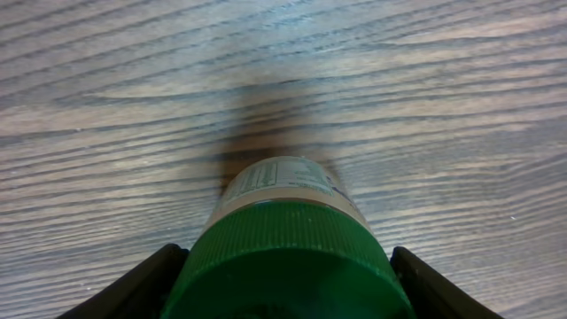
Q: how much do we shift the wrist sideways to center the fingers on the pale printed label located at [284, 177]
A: 0.001m to the right
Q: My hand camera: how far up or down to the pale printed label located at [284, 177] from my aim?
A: 0.022m up
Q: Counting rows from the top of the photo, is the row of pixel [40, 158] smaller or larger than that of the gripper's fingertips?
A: smaller
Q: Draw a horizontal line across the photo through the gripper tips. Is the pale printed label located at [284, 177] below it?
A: no
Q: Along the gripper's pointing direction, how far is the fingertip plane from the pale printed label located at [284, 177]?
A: 0.018m
